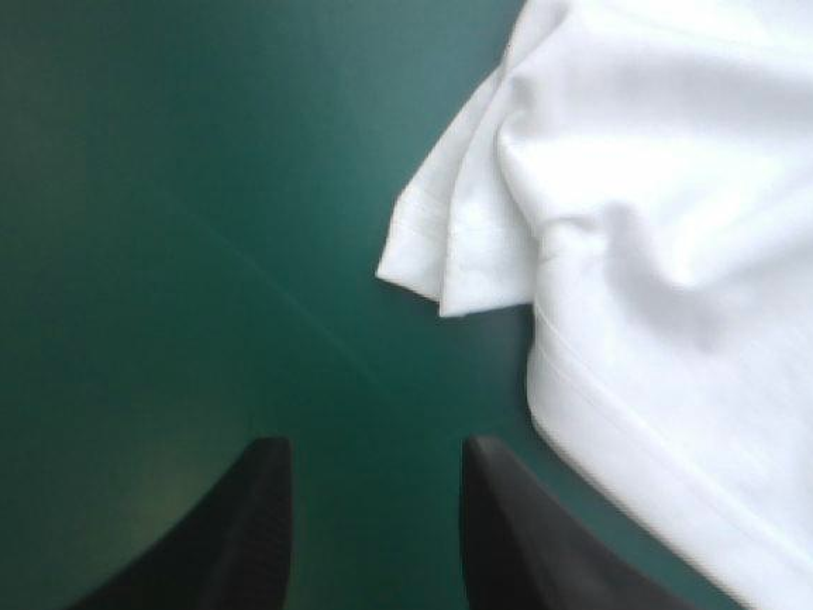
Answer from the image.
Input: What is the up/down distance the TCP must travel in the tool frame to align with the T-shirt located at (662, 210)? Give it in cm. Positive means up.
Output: 2.5
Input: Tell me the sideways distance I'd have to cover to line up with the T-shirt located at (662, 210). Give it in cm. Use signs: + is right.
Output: 8.4
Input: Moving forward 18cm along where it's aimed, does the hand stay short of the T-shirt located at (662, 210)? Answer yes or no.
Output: no
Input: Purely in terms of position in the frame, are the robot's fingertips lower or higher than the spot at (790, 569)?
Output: higher
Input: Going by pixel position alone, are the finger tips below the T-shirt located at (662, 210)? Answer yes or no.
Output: yes
